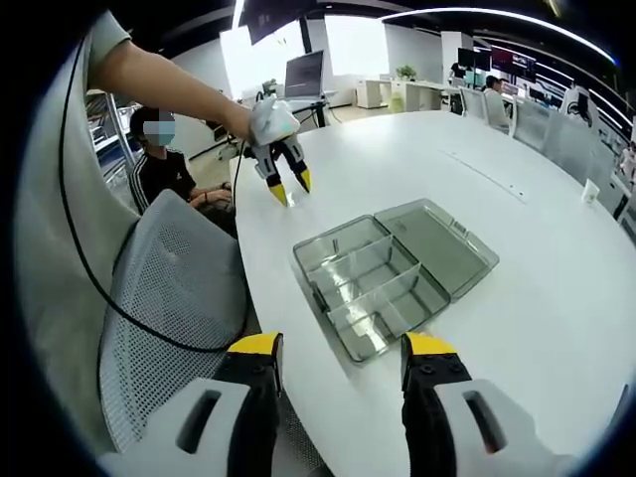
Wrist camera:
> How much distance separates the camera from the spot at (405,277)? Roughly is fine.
~9in
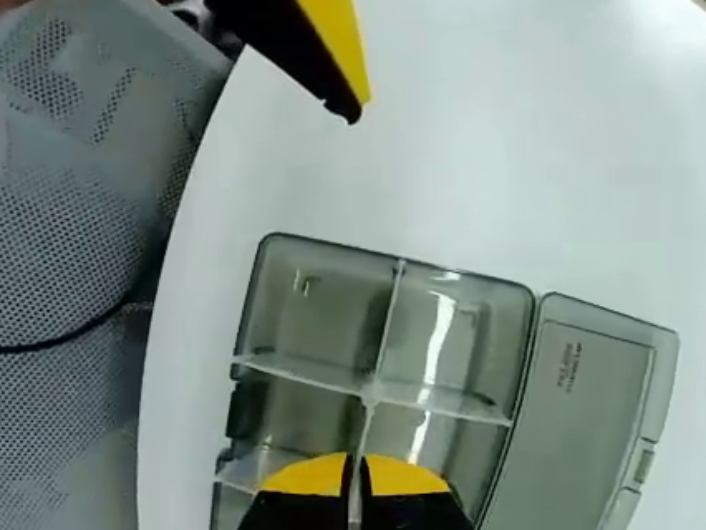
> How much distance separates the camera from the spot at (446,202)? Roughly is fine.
~7in
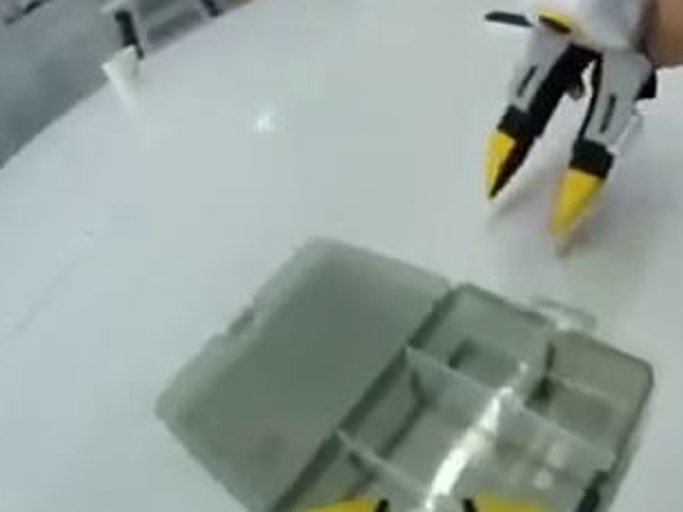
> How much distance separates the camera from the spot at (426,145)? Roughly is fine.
~17in
